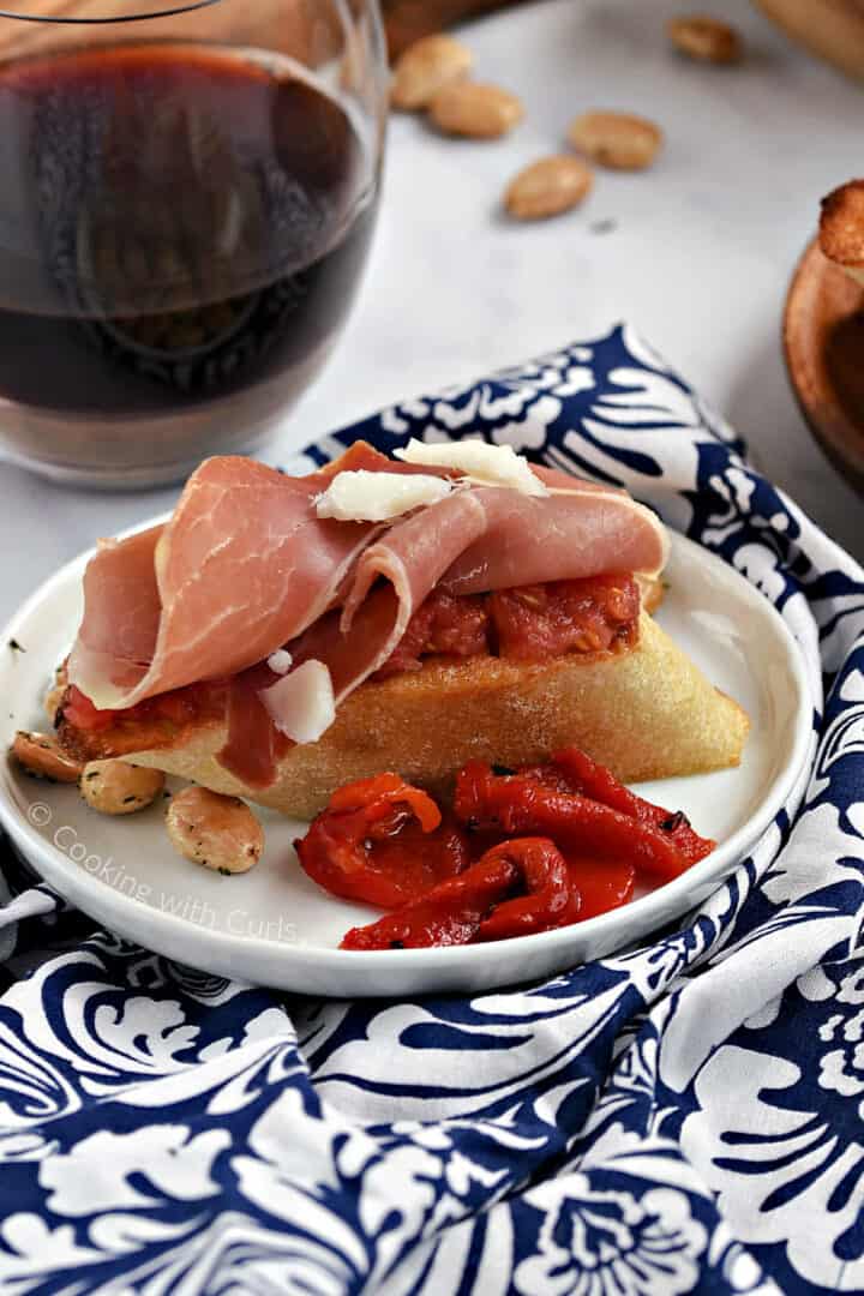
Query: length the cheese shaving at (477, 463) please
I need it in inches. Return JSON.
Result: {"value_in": 1.3}
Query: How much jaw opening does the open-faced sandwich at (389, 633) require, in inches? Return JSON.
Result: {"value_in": 2.6}
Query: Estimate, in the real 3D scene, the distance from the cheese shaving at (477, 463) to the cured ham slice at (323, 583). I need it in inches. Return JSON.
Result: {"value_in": 1.7}
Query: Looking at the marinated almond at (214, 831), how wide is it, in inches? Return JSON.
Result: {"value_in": 0.6}
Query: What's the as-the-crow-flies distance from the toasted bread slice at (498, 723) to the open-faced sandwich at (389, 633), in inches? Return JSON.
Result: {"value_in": 1.4}
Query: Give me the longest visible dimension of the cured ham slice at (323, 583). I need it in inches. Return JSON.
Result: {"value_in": 4.8}
